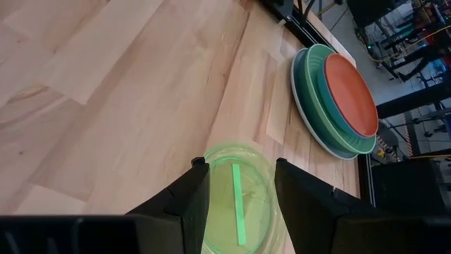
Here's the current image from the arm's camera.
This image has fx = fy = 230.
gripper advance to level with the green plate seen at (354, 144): 12.2 inches
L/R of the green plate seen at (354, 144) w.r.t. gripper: Right
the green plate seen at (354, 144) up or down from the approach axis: Down
